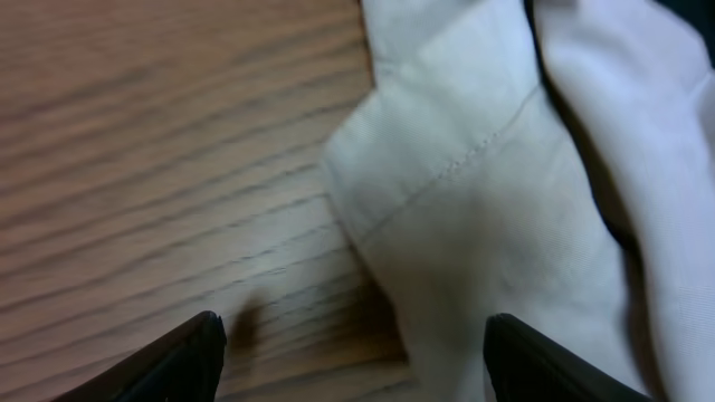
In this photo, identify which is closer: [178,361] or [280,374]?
[178,361]

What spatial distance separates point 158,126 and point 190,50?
0.032 meters

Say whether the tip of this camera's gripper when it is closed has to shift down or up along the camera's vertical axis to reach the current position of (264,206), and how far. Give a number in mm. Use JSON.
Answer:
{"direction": "up", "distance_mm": 33}

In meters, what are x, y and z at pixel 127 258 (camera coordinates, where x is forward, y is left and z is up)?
(0.125, 0.079, -0.021)

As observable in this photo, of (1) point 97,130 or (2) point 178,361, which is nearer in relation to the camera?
(2) point 178,361

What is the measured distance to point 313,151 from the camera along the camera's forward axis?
13.4 cm

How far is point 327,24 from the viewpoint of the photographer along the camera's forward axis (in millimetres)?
141

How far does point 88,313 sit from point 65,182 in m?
0.047

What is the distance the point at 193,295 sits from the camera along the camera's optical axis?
12.4 cm

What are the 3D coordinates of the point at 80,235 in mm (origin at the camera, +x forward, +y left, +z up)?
(126, 96, -12)

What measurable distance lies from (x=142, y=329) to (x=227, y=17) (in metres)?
0.119

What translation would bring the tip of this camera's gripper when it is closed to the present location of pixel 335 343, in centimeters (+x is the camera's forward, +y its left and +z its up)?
(2.9, 0.6, -1.5)

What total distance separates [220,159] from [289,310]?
6.0 cm

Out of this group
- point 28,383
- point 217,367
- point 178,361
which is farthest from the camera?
point 28,383

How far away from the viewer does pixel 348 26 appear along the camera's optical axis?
0.465 ft

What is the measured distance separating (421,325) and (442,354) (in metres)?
0.012

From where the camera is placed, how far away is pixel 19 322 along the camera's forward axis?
12.1 centimetres

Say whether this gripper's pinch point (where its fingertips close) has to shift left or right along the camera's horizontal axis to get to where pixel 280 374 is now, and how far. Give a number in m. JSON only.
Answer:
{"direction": "left", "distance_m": 0.025}

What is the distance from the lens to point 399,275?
0.126 meters

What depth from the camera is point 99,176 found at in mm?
129

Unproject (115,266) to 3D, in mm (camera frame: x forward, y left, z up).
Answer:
(125, 83, -23)

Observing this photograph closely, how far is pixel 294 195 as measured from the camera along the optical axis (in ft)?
0.429

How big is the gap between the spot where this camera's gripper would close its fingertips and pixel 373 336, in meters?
0.033

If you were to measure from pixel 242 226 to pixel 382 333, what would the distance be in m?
0.062

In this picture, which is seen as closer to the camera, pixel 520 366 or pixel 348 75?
pixel 520 366

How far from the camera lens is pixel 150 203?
5.05 inches

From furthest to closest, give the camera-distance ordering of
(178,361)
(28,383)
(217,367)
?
(28,383)
(217,367)
(178,361)
